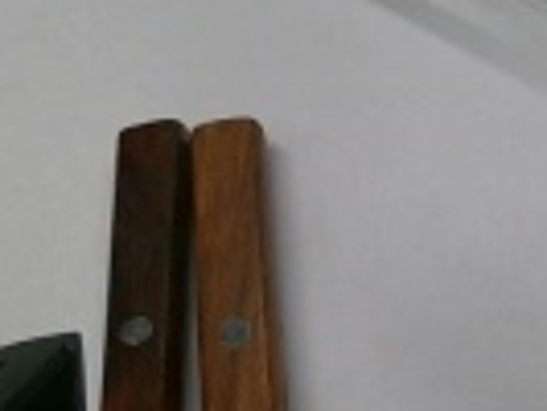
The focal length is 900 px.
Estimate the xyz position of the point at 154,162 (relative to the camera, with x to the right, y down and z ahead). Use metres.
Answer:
(-0.025, -0.009, 0.194)

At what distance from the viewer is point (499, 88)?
0.206 m

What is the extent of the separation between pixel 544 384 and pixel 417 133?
2.83 inches

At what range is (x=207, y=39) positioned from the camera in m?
0.243

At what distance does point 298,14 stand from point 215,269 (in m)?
0.099

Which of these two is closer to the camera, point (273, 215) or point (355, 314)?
point (355, 314)

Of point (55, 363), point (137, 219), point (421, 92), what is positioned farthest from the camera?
point (421, 92)

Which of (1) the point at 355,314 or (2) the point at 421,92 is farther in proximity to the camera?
(2) the point at 421,92

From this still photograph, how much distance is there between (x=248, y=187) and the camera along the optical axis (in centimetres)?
18.3

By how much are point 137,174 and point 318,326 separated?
0.176 feet

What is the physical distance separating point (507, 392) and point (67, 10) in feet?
0.578

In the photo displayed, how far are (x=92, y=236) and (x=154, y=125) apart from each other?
0.028 metres

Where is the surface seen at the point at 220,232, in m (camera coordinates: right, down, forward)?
(-0.010, 0.006, 0.175)

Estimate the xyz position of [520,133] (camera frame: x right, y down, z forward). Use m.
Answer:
(0.054, -0.015, 0.194)

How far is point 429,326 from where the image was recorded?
0.527ft

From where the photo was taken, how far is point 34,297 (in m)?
0.185

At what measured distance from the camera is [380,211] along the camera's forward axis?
18.5 centimetres

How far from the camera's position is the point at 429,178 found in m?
0.189

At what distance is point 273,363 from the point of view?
0.152 meters

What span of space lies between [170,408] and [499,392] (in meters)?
0.056

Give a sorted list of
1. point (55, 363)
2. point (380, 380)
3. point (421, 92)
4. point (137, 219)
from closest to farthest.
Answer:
point (55, 363) → point (380, 380) → point (137, 219) → point (421, 92)

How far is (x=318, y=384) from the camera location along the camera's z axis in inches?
6.16

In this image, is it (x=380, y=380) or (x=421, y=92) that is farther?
(x=421, y=92)
